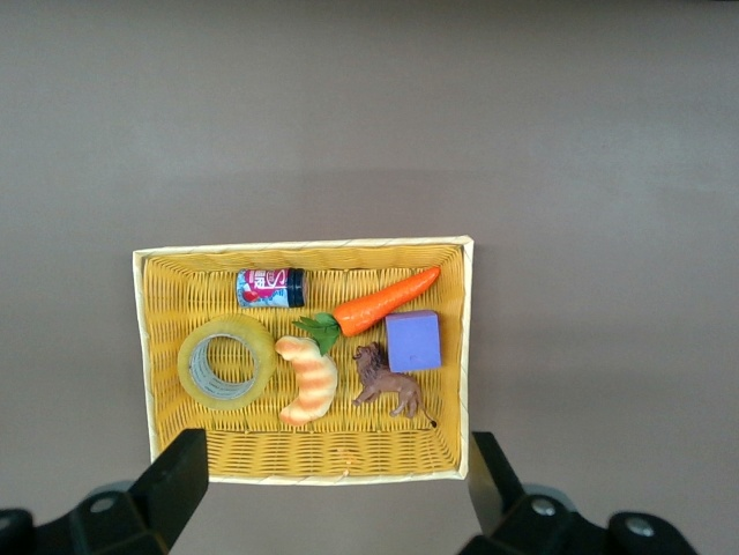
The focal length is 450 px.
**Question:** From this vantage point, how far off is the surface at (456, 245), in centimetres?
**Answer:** 51.2cm.

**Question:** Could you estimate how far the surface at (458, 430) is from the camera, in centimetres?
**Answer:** 52.6cm.

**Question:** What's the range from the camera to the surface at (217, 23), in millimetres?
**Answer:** 539mm.

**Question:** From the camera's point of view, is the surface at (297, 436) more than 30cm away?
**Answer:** Yes.

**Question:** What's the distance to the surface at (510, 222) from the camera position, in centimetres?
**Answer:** 56.3cm.

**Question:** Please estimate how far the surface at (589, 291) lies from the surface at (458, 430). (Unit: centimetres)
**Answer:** 24.4cm.

